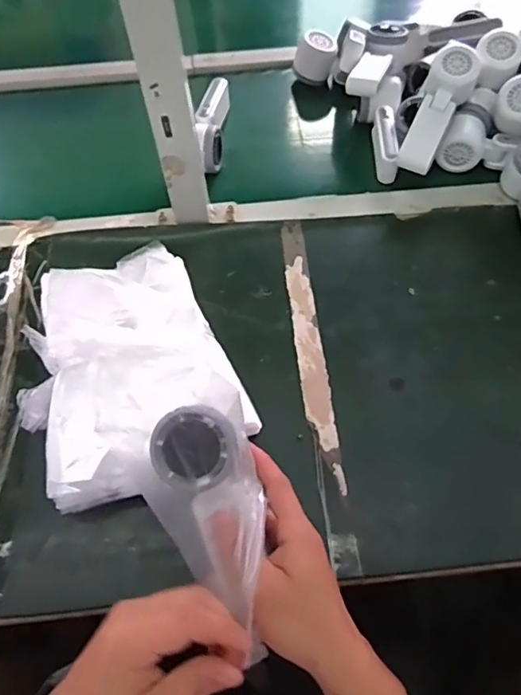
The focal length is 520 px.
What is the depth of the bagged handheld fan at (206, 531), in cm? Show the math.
Edge pixels: (179, 408), (250, 634)
Actual size ~ 16.1 cm
Apparent size = sqrt((250 - 179)**2 + (634 - 408)**2) = 237 px
Distance from the camera = focal length * actual size / apparent size = 520 * 16.1 / 237 = 35.3 cm
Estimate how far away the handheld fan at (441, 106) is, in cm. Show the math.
Edge pixels: (466, 44), (412, 172)
Actual size ~ 17.2 cm
Apparent size = sqrt((466 - 412)**2 + (172 - 44)**2) = 139 px
Distance from the camera = focal length * actual size / apparent size = 520 * 17.2 / 139 = 64.3 cm
